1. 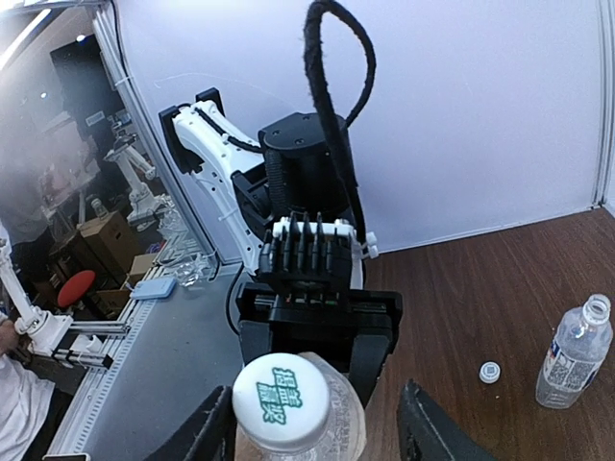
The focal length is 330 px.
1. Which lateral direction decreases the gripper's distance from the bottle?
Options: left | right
right
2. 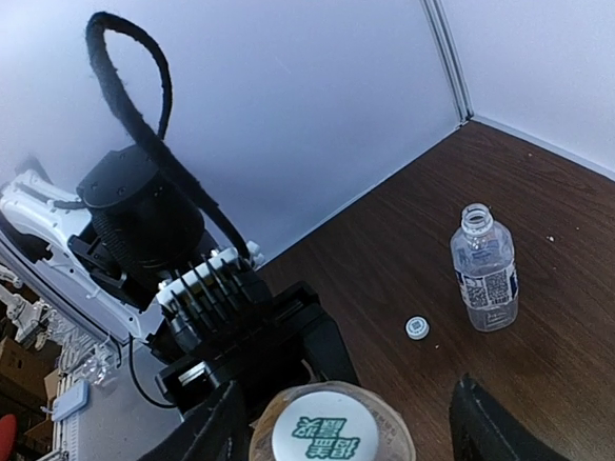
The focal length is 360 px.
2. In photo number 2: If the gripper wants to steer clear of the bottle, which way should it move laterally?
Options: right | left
left
